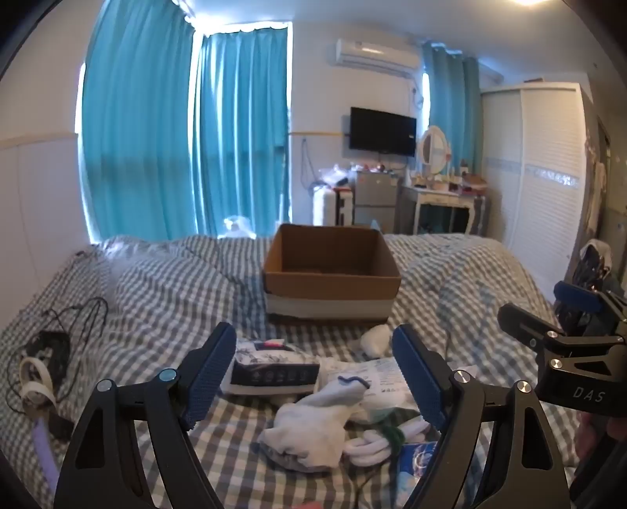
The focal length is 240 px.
**Question:** distance from the spot at pixel x=342, y=221 to the spot at pixel x=429, y=270? Report lengths in mm.
**Answer:** 1525mm

**Question:** distance from the spot at pixel x=274, y=102 to the spot at pixel x=392, y=372? Report lengths in mm.
**Answer:** 2411mm

**Question:** distance from the spot at pixel x=174, y=246 to the spot at pixel x=205, y=281? Report lengths in mm.
**Answer:** 273mm

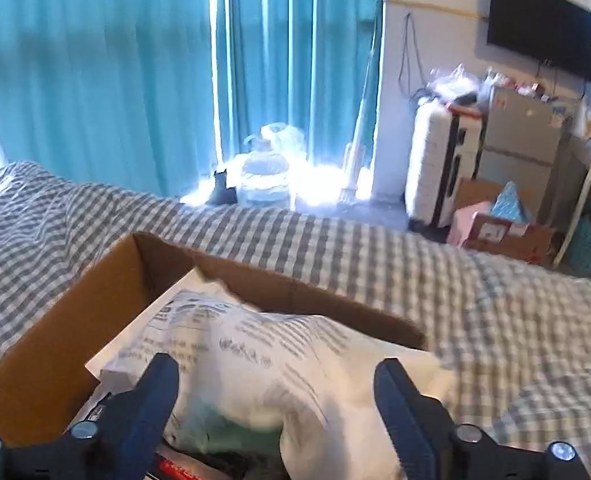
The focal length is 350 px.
**Question:** distance from the spot at pixel x=355, y=31 to the spot at pixel x=532, y=263? Report lengths in mm.
**Answer:** 1491mm

**Question:** distance from the spot at pixel x=524, y=317 to the spot at pixel x=356, y=394? Report lengths in mm.
**Answer:** 294mm

**Question:** distance from the spot at pixel x=325, y=113 to the spot at pixel x=427, y=170? Report lengths in mm.
**Answer:** 751mm

